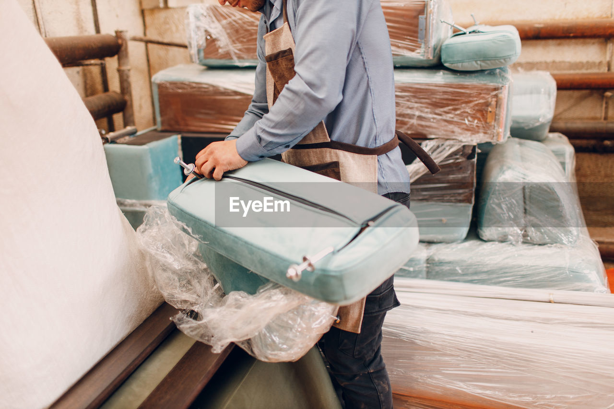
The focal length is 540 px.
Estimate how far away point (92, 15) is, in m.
3.043
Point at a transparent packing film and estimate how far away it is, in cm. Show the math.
Location: (232, 311)
Opposite edges: (137, 232), (310, 348)
Apparent size = sqrt((310 - 137)**2 + (348 - 232)**2) = 208 px
True size ~ 48.0 cm
Distance = focal length * true size / apparent size = 540 * 48.0 / 208 = 124.6 cm
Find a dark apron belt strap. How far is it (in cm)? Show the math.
Location: (378, 149)
Opposite edges: (292, 146), (433, 160)
Apparent size = sqrt((433 - 292)**2 + (160 - 146)**2) = 142 px
True size ~ 37.3 cm
Distance = focal length * true size / apparent size = 540 * 37.3 / 142 = 141.8 cm
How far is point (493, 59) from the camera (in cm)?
224.2
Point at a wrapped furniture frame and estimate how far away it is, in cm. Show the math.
Location: (454, 104)
Opposite edges: (396, 99), (510, 107)
Apparent size = sqrt((510 - 396)**2 + (107 - 99)**2) = 114 px
True size ~ 49.8 cm
Distance = focal length * true size / apparent size = 540 * 49.8 / 114 = 235.9 cm
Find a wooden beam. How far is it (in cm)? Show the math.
Location: (119, 362)
Opposite edges: (54, 408), (177, 310)
Apparent size = sqrt((177 - 54)**2 + (408 - 310)**2) = 157 px
True size ~ 37.6 cm
Distance = focal length * true size / apparent size = 540 * 37.6 / 157 = 129.3 cm
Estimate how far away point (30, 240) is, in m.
1.146
